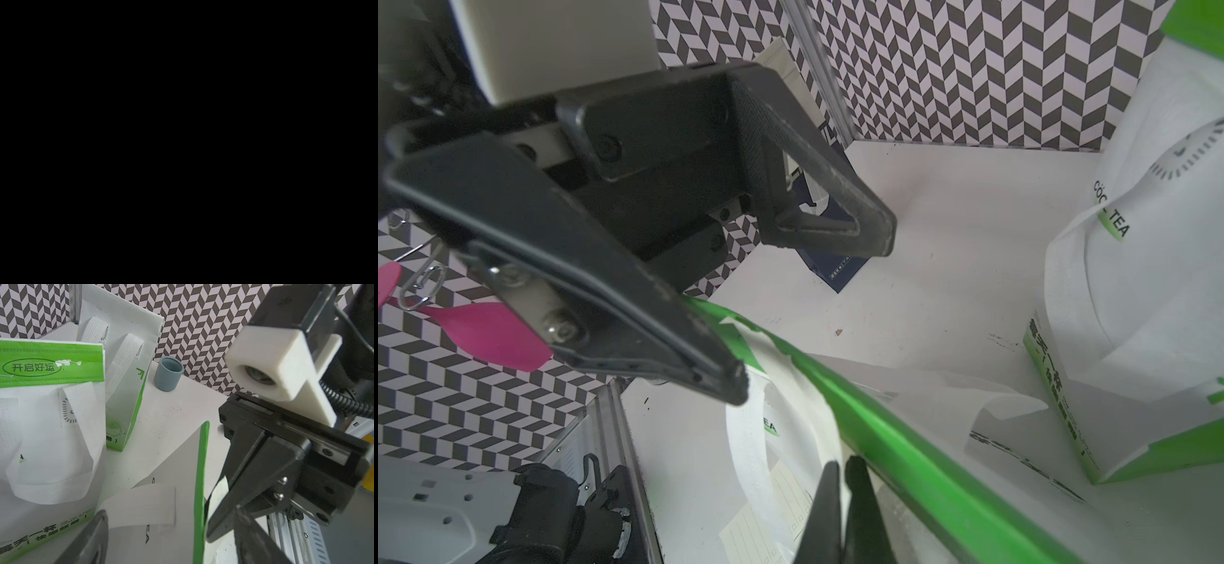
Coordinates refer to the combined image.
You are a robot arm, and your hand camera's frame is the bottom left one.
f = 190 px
| the raised receipt at (218, 489) horizontal offset from tool tip | Right 3.6 centimetres. |
| end effector to the raised receipt at (218, 489) axial | 2.7 centimetres. |
